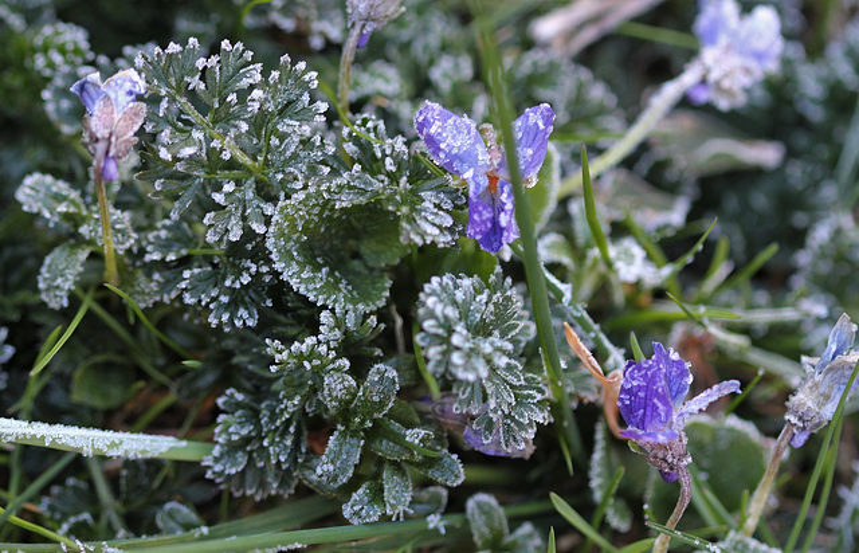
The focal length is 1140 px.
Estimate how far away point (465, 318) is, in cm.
13.7
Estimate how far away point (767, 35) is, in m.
0.183
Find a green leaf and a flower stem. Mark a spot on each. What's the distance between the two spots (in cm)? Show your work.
Green leaf: pixel (545, 188), depth ≈ 16.3 cm
Flower stem: pixel (640, 125), depth ≈ 18.1 cm
Difference in the image plane ≈ 2.0 cm
Depth difference = 18.1 - 16.3 = 1.8 cm
Distance = √(difference in the image plane² + depth difference²) = √(2.0² + 1.8²) = 2.7 cm
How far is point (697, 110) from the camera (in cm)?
22.8
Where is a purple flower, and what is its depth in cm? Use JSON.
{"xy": [486, 165], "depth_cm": 14.0}
